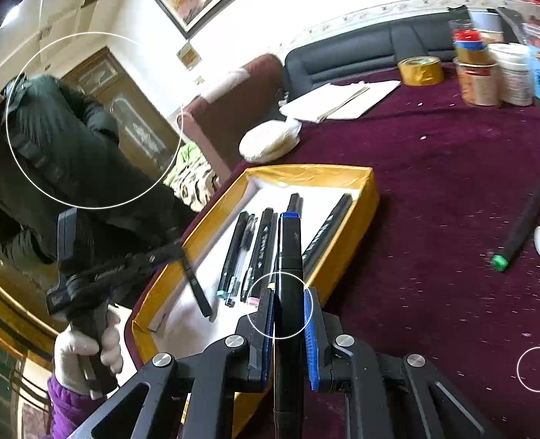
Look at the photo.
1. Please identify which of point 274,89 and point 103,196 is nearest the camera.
point 103,196
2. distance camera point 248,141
46 centimetres
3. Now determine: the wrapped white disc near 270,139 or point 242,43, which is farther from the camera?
point 242,43
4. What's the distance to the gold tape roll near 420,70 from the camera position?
36 centimetres
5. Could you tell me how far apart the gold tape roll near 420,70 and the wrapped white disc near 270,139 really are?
37 centimetres
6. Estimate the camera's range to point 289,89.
152 centimetres
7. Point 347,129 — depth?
40 centimetres
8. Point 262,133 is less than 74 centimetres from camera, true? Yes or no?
yes
